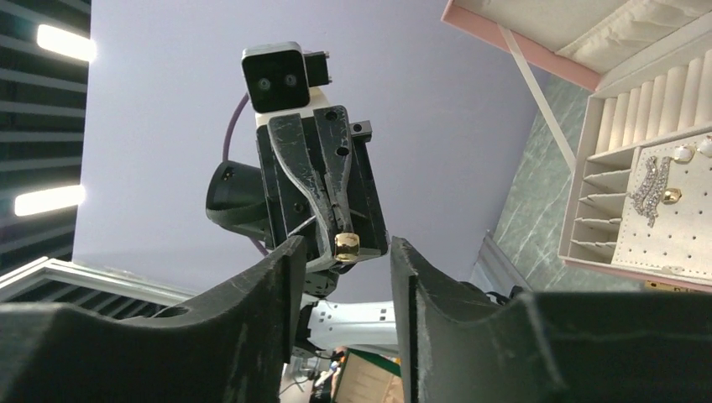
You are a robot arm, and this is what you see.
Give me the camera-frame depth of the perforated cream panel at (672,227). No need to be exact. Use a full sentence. The perforated cream panel at (672,227) sits 9 inches from the camera.
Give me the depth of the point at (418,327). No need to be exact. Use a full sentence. The point at (418,327) sits 3 inches from the camera.
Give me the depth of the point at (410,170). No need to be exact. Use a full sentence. The point at (410,170) sits 29 inches from the camera.
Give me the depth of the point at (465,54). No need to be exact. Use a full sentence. The point at (465,54) sits 26 inches from the camera.
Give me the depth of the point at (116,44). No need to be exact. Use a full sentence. The point at (116,44) sits 27 inches from the camera.
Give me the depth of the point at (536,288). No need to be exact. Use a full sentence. The point at (536,288) sits 21 inches from the camera.
